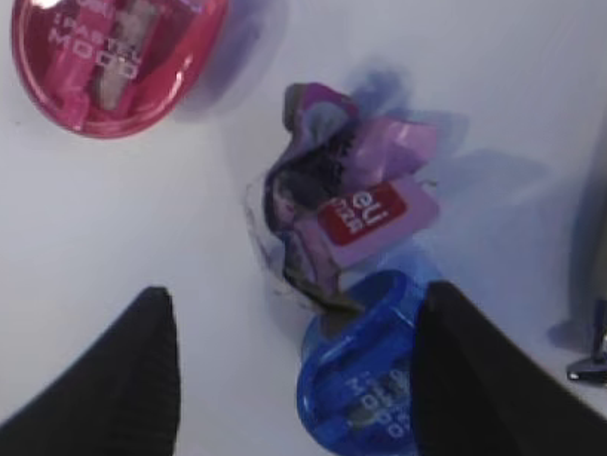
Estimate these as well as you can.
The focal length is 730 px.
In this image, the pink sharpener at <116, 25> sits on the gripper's left.
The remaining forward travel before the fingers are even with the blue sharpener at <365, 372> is 23 mm.
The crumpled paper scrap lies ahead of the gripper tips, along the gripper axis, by 19 mm.
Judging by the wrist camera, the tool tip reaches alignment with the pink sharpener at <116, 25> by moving up.
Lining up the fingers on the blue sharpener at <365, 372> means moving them 17 mm right and 34 mm down.
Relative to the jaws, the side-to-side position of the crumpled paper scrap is 8 mm right.
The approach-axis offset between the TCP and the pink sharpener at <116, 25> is 36 mm.
